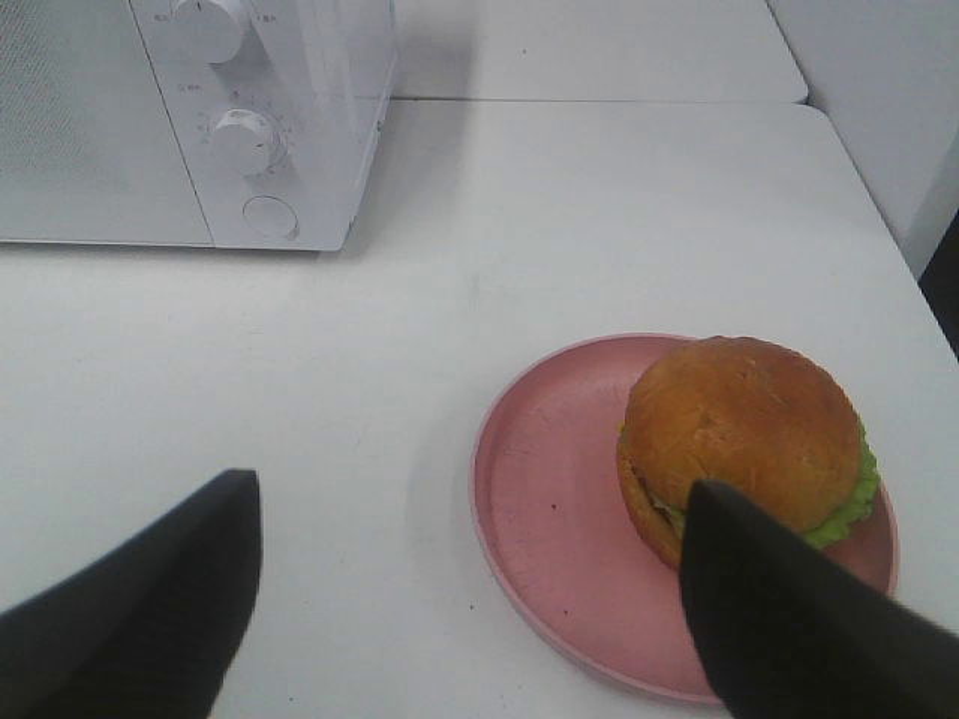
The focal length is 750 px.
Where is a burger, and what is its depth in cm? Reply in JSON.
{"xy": [742, 427], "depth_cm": 31.2}
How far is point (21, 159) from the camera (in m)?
0.486
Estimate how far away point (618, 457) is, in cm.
40.2
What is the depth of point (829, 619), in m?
0.081
